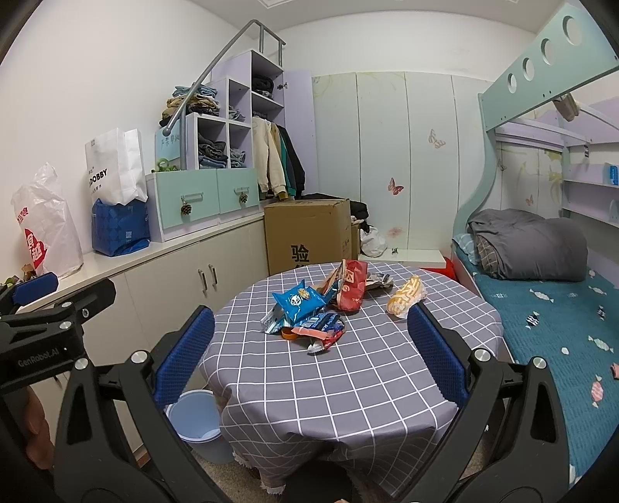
Question: Can you estimate how far the spot at column 313, row 317 is from the spot at column 408, row 199 in inches?
Answer: Going straight from the spot at column 408, row 199 to the spot at column 313, row 317 covers 63.0 inches.

Question: How far is the spot at column 271, row 400 from where the picture was taken in inches?
Answer: The range from the camera to the spot at column 271, row 400 is 9.8 inches.

Question: How far does the camera sit from the spot at column 313, row 317 in inches?
Answer: The range from the camera to the spot at column 313, row 317 is 15.6 inches.

Question: Next: the spot at column 346, row 414 or the spot at column 408, row 199, which is closer to the camera?
Answer: When the spot at column 346, row 414 and the spot at column 408, row 199 are compared by distance to the camera, the closer is the spot at column 346, row 414.

Question: What depth would a depth sensor at the camera report for the spot at column 206, row 142 in inches?
Answer: The spot at column 206, row 142 has a depth from the camera of 42.4 inches.

